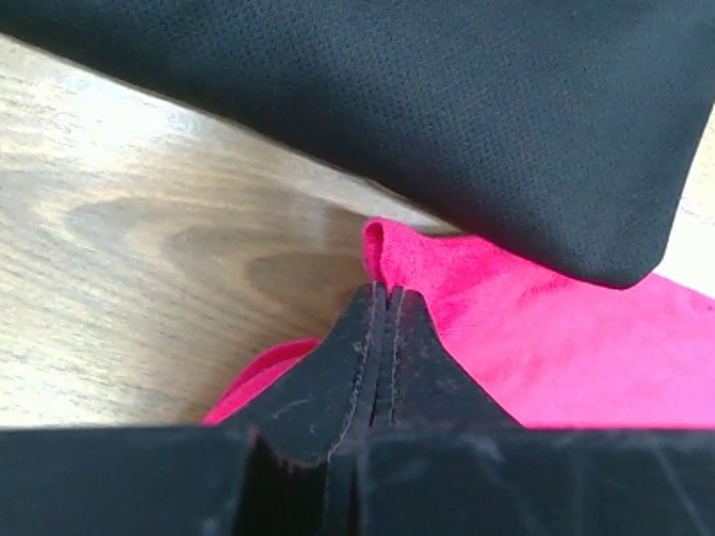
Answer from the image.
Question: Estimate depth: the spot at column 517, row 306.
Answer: ~0.197 m

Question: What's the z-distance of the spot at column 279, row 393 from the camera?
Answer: ~0.090 m

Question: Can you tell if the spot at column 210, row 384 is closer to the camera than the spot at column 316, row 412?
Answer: no

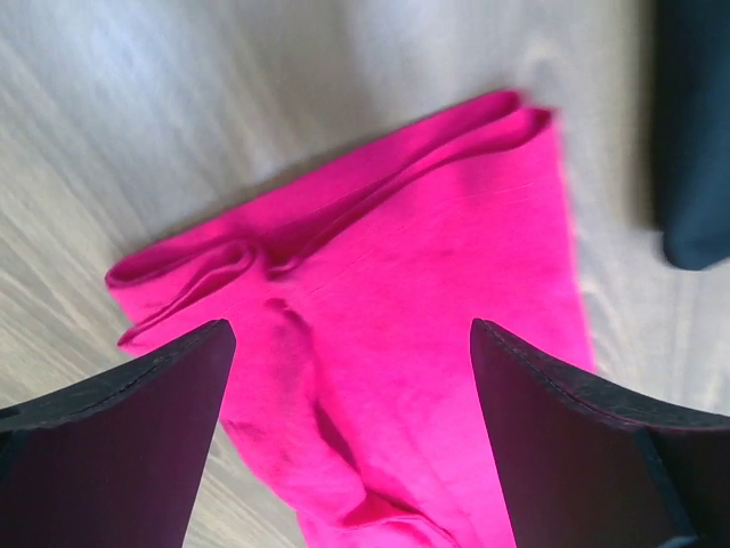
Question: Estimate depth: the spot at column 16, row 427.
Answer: ~0.064 m

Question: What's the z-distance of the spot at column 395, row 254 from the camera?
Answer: ~0.188 m

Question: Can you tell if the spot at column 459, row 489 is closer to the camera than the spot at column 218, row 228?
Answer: no

